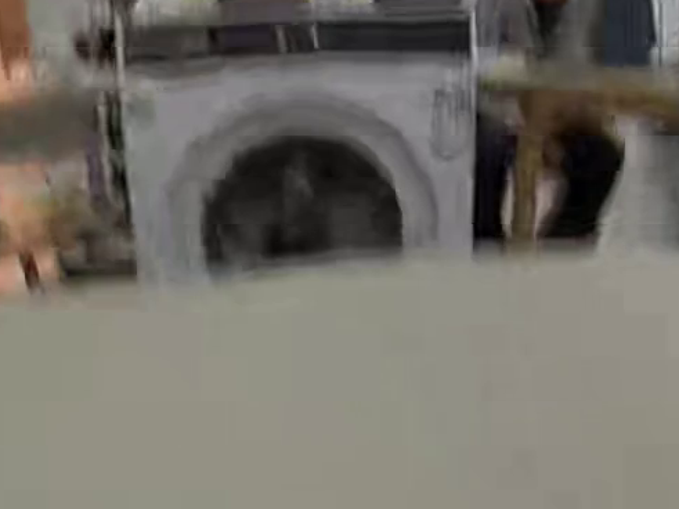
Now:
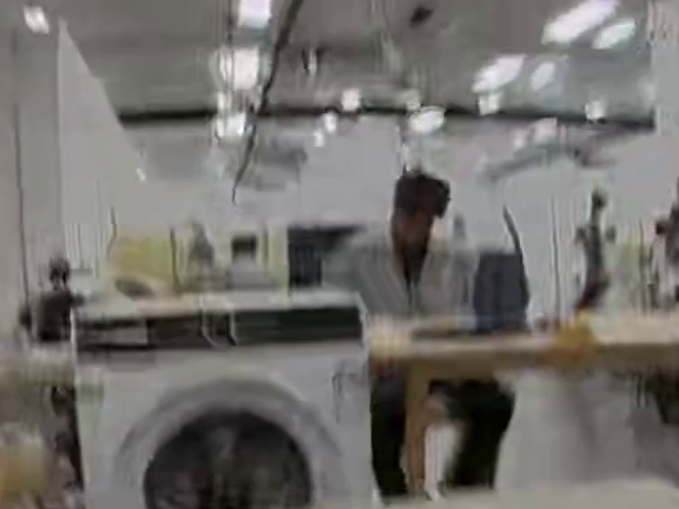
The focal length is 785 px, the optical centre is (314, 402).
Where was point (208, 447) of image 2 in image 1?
[279, 178]
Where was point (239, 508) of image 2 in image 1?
[315, 248]
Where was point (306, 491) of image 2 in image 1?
[394, 232]
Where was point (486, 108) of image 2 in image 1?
out of view
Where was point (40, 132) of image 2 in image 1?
out of view
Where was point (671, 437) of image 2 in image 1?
out of view
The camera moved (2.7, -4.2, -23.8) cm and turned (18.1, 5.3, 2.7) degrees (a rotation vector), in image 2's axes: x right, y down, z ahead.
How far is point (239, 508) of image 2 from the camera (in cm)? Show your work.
Match in image 1: (315, 248)
Lens distortion: small
Corrected for the turn = (315, 248) rotated by (-18.1, -5.3, -2.7) degrees = (241, 500)
Disparity in y = 500 - 508 = -8 px, too small to triangulate
Depth by eye ~ 163.9 cm
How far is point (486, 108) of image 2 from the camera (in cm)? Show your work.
Match in image 1: out of view, so can't triangulate
Depth by eye ~ 868.1 cm
